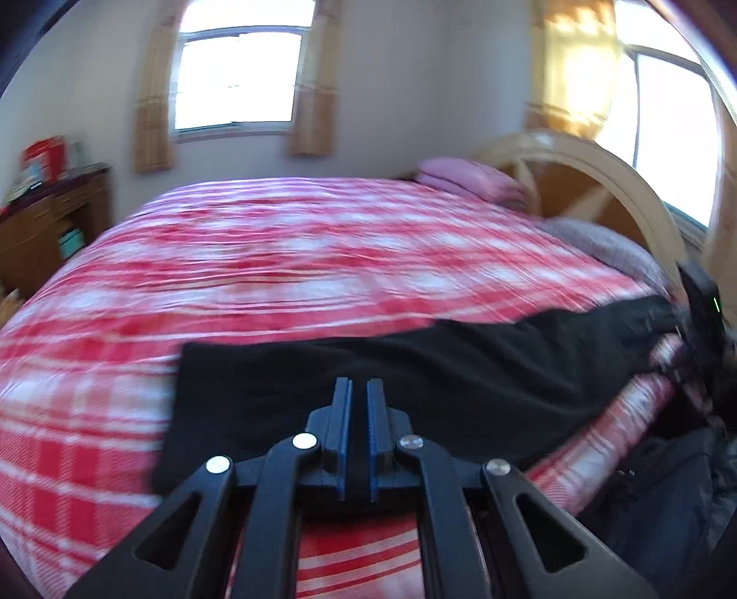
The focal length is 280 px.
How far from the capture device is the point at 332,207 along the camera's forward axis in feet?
2.40

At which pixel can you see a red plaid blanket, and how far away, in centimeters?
(300,258), 40.6 centimeters

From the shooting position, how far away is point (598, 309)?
0.35 meters

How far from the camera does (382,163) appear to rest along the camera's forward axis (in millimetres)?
2189

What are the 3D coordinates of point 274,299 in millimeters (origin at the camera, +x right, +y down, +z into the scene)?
(-95, -16, 306)

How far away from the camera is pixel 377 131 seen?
202.2cm

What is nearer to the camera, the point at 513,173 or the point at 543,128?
the point at 543,128

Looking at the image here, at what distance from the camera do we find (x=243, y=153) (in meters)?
1.81

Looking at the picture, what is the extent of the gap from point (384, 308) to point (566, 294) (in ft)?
1.21

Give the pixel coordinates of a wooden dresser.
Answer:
[42,231]

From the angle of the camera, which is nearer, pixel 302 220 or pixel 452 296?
pixel 452 296

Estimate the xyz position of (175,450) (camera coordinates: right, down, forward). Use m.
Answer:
(-0.109, 0.081, 0.126)

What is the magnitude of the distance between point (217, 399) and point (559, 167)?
5.603 feet

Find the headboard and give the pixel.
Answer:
[613, 180]

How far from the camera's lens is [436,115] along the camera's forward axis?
2017 millimetres

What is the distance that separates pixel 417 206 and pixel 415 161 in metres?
1.76

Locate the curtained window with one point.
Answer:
(235, 79)

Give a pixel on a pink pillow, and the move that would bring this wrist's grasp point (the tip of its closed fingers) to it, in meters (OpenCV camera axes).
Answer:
(465,180), offset (0.554, -0.734, 1.149)

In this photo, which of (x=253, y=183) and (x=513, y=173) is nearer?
(x=253, y=183)

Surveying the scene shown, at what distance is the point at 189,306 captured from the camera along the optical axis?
0.27 m

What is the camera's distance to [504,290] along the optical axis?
1.320 feet

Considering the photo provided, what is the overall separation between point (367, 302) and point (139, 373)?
0.24 m
